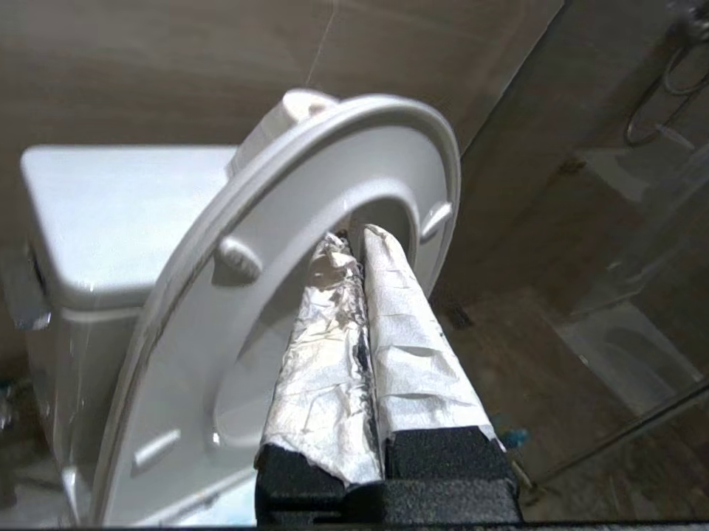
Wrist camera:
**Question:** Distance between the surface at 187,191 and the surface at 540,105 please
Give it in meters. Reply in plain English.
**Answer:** Straight line: 0.676 metres.

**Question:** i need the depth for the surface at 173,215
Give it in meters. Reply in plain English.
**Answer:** Approximately 0.401 metres.

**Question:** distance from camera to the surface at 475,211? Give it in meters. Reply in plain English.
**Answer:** The surface at 475,211 sits about 0.972 metres away.

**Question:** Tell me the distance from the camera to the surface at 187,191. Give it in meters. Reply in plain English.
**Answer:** Maybe 0.430 metres.

